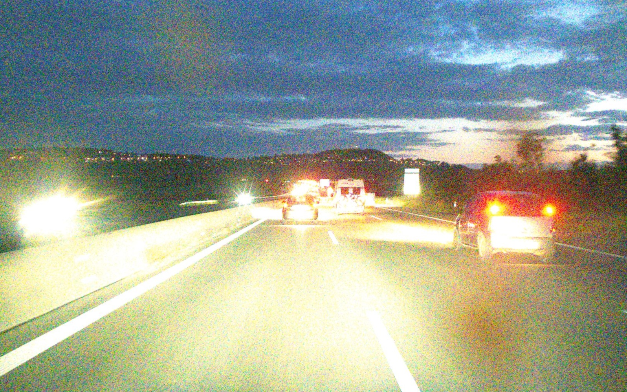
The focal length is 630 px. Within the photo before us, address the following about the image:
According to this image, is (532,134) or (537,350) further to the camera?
(532,134)

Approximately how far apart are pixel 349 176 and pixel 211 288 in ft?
108

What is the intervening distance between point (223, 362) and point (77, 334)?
204 cm

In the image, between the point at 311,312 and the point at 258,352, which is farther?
the point at 311,312

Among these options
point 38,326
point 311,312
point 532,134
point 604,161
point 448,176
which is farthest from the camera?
point 448,176

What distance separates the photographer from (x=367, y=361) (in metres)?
5.93

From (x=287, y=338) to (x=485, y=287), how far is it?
4.96 m

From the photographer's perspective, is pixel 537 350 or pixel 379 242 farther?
pixel 379 242

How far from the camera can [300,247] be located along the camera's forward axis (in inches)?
727

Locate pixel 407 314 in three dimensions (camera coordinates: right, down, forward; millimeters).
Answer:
(1224, 1474, 8266)

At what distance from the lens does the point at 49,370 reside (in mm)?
5612

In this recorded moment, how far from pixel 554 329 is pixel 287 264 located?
7.47 meters

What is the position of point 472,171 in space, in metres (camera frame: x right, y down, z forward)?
(16.93, -2.45, 67.16)

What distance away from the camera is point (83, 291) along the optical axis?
9.38 meters

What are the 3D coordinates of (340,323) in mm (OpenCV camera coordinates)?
(331, 1473, 7669)

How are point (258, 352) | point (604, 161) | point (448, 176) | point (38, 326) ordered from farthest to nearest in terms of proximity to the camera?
point (448, 176)
point (604, 161)
point (38, 326)
point (258, 352)

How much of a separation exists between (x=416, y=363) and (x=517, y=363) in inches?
36.9

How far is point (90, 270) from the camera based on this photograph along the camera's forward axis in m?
10.1

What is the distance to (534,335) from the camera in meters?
6.99

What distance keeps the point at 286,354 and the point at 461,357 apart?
168 cm

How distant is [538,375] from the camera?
5.52m

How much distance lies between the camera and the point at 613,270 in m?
13.4

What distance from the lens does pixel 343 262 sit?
569 inches
